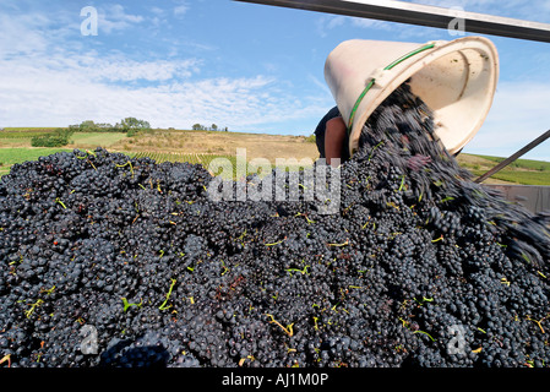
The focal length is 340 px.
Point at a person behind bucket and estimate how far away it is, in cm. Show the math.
Location: (332, 137)
Endpoints: (331, 109), (335, 165)
Span in the image = sqrt((335 - 331)**2 + (165 - 109)**2) = 56 px
Real span ~ 23.8 cm
Depth = focal length * real span / span in the image = 340 * 23.8 / 56 = 144.5 cm
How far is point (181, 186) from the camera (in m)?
1.01
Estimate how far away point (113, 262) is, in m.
0.83
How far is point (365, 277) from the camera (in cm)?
88.7
